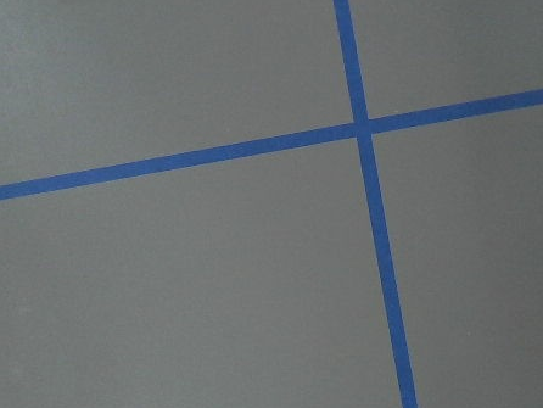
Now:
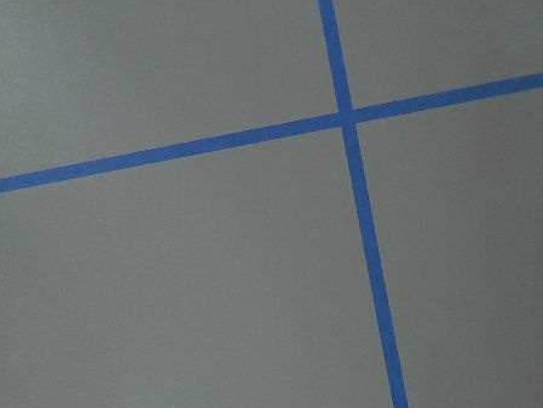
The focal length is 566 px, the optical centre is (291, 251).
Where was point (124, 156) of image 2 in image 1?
[133, 164]
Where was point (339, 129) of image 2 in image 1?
[354, 140]
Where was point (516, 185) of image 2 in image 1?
[533, 199]
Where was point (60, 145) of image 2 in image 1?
[66, 151]
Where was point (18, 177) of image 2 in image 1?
[23, 183]
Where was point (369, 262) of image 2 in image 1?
[383, 275]
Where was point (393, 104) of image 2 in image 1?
[409, 114]
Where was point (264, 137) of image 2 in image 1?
[277, 146]
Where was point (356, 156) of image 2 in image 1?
[370, 167]
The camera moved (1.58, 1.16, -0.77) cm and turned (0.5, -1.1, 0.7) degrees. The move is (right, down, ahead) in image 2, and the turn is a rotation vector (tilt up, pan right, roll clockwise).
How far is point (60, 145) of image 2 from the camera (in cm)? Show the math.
Same point in image 1: (66, 151)
Lens distortion: small
With the camera's turn undone = (66, 151) rotated by (-0.5, 1.1, -0.7) degrees = (78, 159)
Shift in x = 78 - 60 = 18 px
Pixels from centre = 78 - 291 = -213 px
Depth = (focal length · move right - pixels from centre · move ahead) / shift = (566 · 1.58 - (-213) · (-0.77)) / 18 = (894.28 - 164.01) / 18 = 730.27 / 18 = 40.6 cm
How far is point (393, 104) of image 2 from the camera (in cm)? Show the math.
Same point in image 1: (409, 114)
Lens distortion: small
With the camera's turn undone = (409, 114) rotated by (-0.5, 1.1, -0.7) degrees = (418, 117)
Shift in x = 418 - 393 = 25 px
Pixels from centre = 418 - 291 = 127 px
Depth = (focal length · move right - pixels from centre · move ahead) / shift = (566 · 1.58 - 127 · (-0.77)) / 25 = (894.28 - (-97.79)) / 25 = 992.07 / 25 = 39.7 cm
